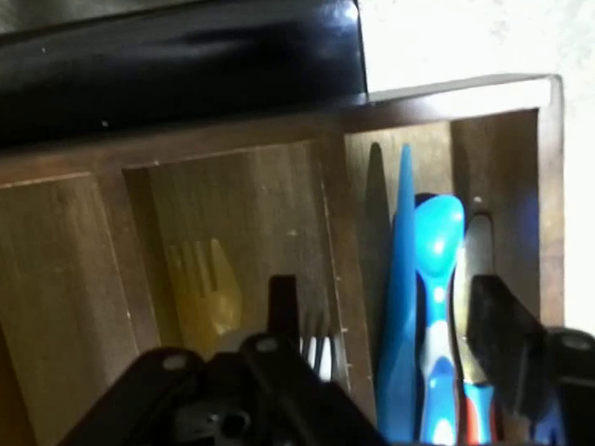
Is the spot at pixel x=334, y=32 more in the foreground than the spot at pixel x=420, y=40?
yes

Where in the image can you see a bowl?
not in the image

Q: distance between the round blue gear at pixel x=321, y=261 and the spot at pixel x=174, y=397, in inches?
not in the image

